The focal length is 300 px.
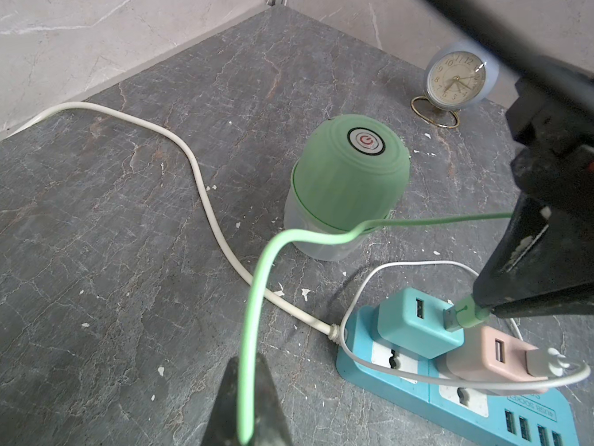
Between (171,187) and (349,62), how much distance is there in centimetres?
40.0

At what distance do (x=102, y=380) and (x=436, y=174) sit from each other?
419 millimetres

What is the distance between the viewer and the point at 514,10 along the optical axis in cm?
53.5

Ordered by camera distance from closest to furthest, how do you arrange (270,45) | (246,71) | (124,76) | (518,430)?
(518,430) → (124,76) → (246,71) → (270,45)

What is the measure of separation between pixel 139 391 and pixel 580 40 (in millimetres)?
736

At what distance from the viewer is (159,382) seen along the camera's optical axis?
0.21 metres

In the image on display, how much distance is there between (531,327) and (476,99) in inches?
11.23

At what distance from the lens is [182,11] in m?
0.45

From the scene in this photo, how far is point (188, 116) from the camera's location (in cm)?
36.4

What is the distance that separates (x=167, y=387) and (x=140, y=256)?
0.10m

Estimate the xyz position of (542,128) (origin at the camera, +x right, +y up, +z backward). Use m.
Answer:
(0.074, 0.028, -0.105)

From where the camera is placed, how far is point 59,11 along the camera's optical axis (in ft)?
0.96

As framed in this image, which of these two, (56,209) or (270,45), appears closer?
(56,209)

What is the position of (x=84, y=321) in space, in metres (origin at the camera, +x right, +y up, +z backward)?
(-0.167, -0.073, -0.212)

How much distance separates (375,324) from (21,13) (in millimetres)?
447

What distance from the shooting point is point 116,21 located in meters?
0.36

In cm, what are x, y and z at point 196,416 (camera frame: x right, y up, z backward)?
(-7.2, -12.7, -20.6)

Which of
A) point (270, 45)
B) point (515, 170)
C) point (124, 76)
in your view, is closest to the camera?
point (515, 170)

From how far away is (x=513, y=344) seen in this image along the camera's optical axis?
213mm

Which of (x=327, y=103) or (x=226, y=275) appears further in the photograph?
(x=327, y=103)

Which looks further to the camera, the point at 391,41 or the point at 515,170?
the point at 391,41

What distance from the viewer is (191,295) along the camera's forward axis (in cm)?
24.7

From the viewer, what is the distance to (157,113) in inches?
13.89
